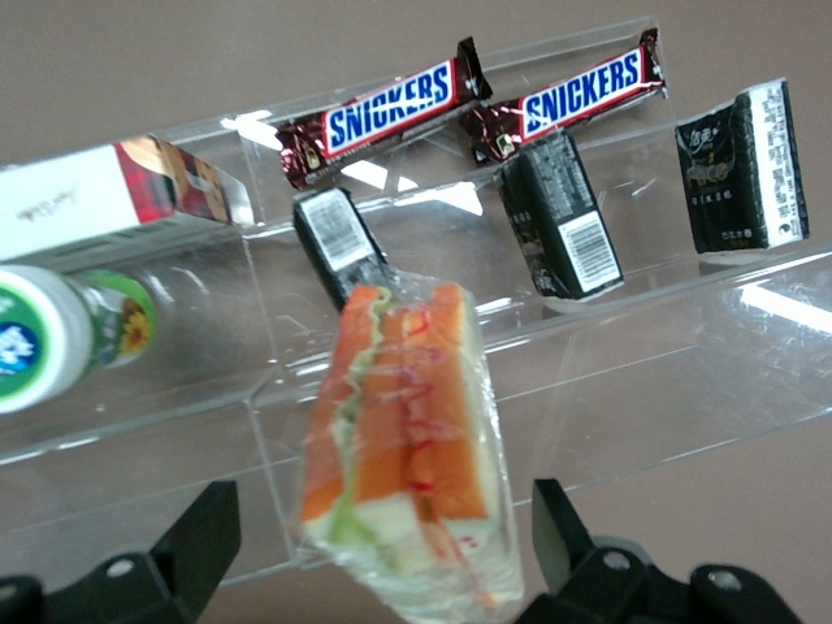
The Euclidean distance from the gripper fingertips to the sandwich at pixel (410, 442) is 1.6 inches.
